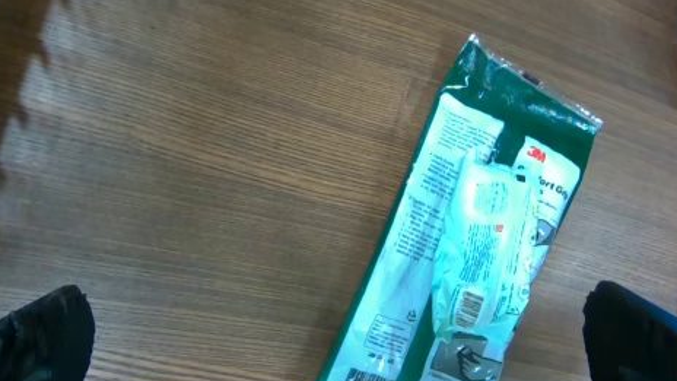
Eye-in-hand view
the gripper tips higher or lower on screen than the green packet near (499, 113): lower
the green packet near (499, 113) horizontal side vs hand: right
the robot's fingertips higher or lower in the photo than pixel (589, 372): higher
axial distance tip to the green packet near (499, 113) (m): 0.243
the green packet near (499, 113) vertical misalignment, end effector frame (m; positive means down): 0.057
